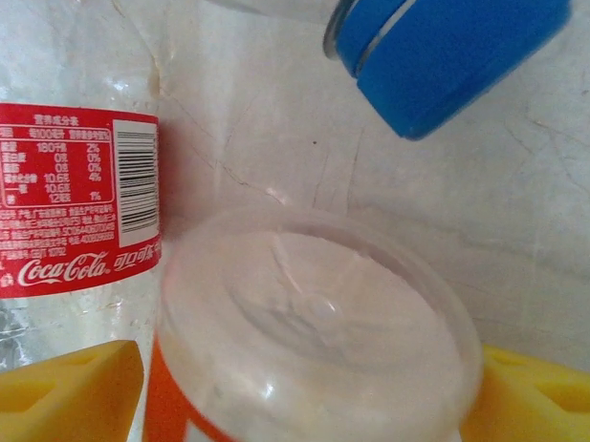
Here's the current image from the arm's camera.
From the lens, the orange-labelled bottle at column 312, row 314 is about 10.0 centimeters away.
From the lens, the Coca-Cola bottle at column 73, row 180 is about 8.9 centimeters away.
From the lens, the spot at pixel column 554, row 292 is about 8.8 centimeters away.
From the lens, the spot at pixel column 478, row 56 is about 5.1 centimeters away.
From the lens, the spot at pixel column 571, row 230 is about 8.4 centimeters away.
From the lens, the spot at pixel column 152, row 136 is about 10.9 centimeters away.
The Coca-Cola bottle at column 73, row 180 and the orange-labelled bottle at column 312, row 314 are 6.9 centimeters apart.
